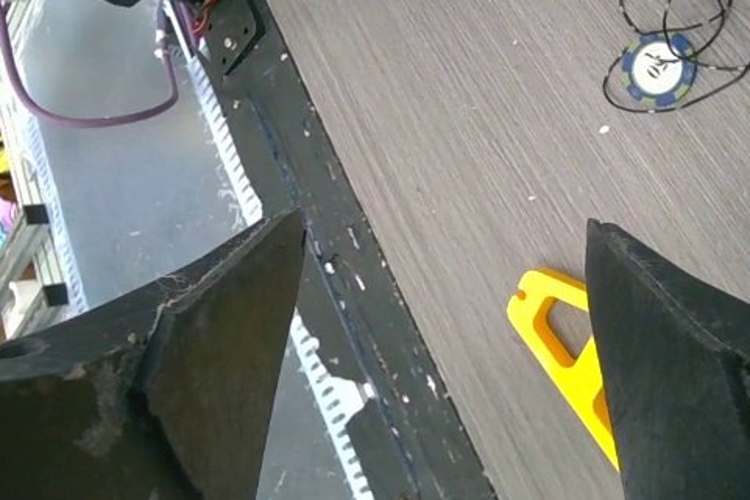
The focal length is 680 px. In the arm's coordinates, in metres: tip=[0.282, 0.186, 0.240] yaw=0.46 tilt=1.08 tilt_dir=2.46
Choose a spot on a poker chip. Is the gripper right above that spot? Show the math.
Poker chip: at (655, 72)
Where the gripper would land: (736, 207)
Offset right in the picture ≈ -0.038 m
Offset up in the picture ≈ 0.070 m
Picture right, in the arm's axes = (cos(yaw), sin(yaw)) = (cos(0.46), sin(0.46)) = (0.896, 0.444)
Picture up, in the arm's axes = (-sin(yaw), cos(yaw)) = (-0.444, 0.896)
Move = offset right × picture right + offset up × picture up = -0.038 × (0.896, 0.444) + 0.070 × (-0.444, 0.896) = (-0.065, 0.046) m
New position = tip + move = (0.282, 0.186) + (-0.065, 0.046) = (0.217, 0.232) m
Length of the move = √((-0.065)² + 0.046²) = 0.080 m
Lined up (within 0.02 m)? 0.080 ≥ 0.02, so no
